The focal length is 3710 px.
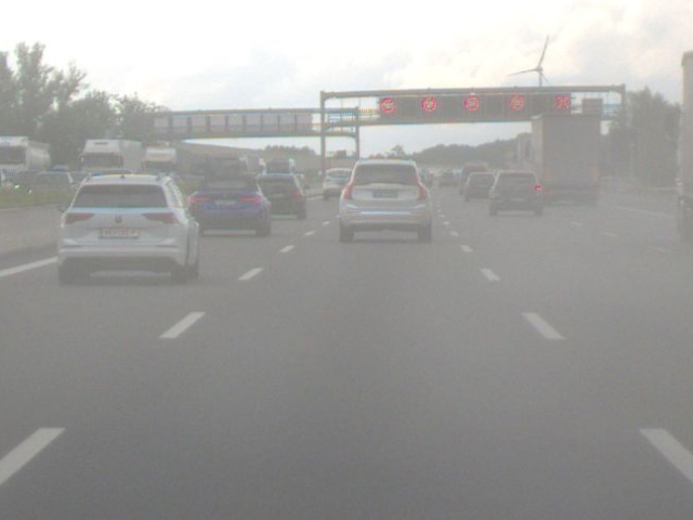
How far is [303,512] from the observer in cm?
1660

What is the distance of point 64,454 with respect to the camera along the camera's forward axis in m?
19.9

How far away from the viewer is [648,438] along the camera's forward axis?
21.0 m

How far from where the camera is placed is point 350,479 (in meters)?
18.3

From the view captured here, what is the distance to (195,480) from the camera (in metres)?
18.3

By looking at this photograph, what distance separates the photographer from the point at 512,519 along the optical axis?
16313mm

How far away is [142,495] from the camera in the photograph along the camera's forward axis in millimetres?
17508

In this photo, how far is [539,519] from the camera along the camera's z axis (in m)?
16.3

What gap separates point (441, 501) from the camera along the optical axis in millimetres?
17015
